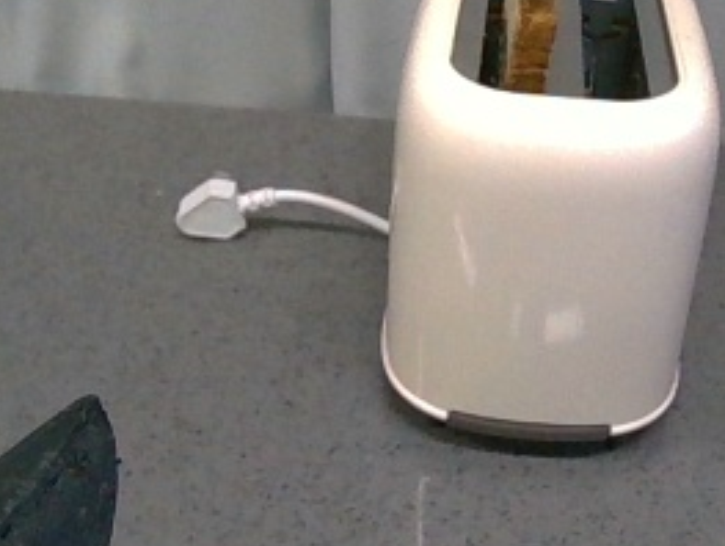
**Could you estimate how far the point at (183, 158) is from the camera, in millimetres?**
Approximately 698mm

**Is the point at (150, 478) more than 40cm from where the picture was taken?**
Yes

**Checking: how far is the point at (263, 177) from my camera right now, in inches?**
Approximately 26.7in

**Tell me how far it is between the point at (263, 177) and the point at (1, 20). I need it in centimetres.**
Approximately 22.8cm

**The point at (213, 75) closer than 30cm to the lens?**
No

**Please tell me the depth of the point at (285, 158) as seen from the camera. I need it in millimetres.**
Approximately 697mm

